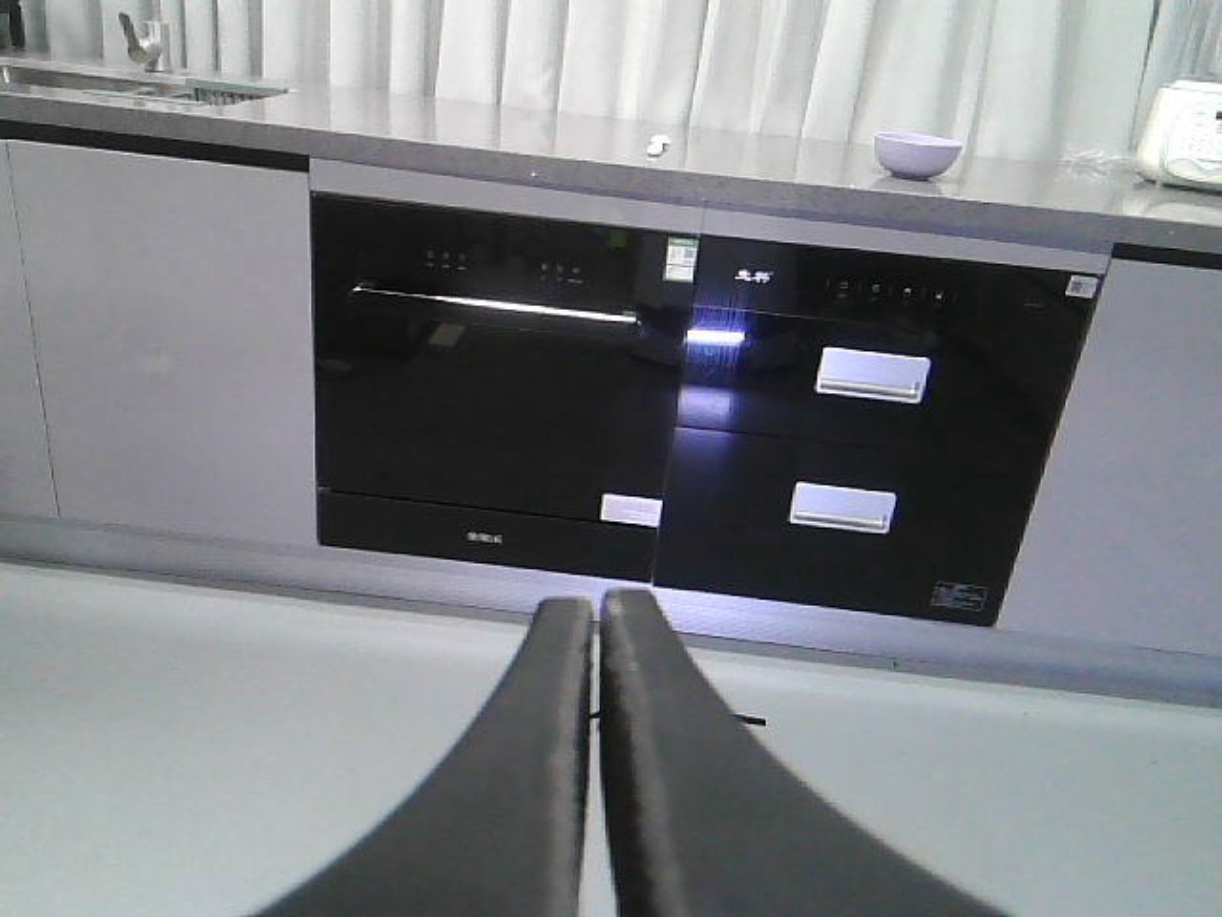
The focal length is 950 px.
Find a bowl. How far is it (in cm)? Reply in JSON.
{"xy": [905, 153], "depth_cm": 143.7}
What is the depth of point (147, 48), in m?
1.778
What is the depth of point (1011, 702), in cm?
160.8
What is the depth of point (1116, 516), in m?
1.528
